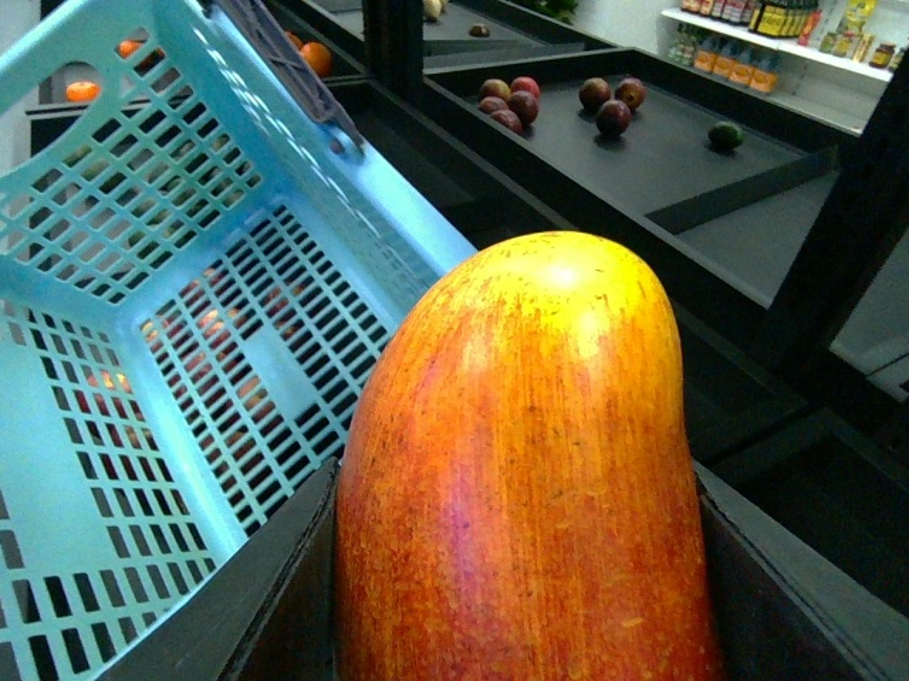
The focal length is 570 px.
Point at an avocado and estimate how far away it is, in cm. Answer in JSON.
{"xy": [725, 135], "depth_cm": 129.4}
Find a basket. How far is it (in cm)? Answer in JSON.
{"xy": [128, 226], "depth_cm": 48.1}
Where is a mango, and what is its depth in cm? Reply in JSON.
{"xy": [526, 468], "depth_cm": 7.1}
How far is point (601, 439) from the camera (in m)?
0.073
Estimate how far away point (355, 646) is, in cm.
7.6
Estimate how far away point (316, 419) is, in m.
0.433
